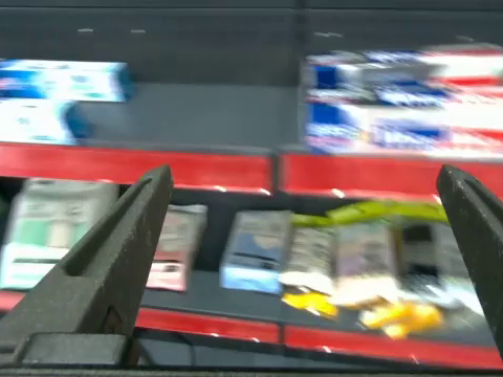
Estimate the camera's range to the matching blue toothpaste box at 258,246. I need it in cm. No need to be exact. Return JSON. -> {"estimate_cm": 71}
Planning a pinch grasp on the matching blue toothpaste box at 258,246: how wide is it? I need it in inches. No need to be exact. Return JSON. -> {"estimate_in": 5}
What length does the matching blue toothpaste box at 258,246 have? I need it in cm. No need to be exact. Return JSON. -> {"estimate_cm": 17}
